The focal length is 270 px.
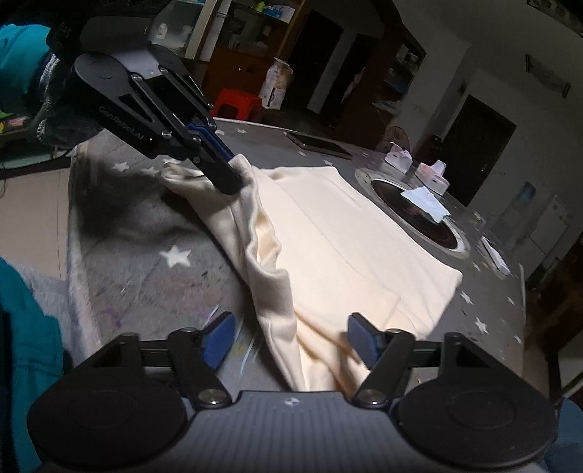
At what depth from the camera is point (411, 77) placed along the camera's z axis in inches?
135.45

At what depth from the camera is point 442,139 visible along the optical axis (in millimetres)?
4099

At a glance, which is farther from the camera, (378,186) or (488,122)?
(488,122)

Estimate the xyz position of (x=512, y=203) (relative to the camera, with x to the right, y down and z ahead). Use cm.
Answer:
(378.4, -82.9, 344.2)

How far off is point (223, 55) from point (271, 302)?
232.8cm

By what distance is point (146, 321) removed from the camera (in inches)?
5.74

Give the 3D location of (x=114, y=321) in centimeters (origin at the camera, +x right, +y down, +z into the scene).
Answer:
(-10.7, 4.2, 13.5)

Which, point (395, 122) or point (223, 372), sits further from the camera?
point (395, 122)

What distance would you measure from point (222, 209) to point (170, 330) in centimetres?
10.6

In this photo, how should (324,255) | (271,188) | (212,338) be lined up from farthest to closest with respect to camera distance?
1. (271,188)
2. (324,255)
3. (212,338)

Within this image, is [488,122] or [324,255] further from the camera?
[488,122]

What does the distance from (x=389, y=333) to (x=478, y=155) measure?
5219mm

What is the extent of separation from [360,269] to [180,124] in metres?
0.202

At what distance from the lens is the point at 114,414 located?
4.2 cm

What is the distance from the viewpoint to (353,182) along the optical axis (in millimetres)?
504

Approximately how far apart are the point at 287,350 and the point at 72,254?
0.547 ft

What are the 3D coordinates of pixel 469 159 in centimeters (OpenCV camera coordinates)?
(320.3, -165.1, 388.5)

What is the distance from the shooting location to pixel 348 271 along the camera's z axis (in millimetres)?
233

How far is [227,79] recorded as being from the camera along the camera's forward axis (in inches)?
74.65

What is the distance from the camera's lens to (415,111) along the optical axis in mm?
3632

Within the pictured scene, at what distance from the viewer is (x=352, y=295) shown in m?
0.210

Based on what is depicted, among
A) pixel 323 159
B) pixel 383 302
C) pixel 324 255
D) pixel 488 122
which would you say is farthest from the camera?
pixel 488 122

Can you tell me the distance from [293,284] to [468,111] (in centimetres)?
534.9
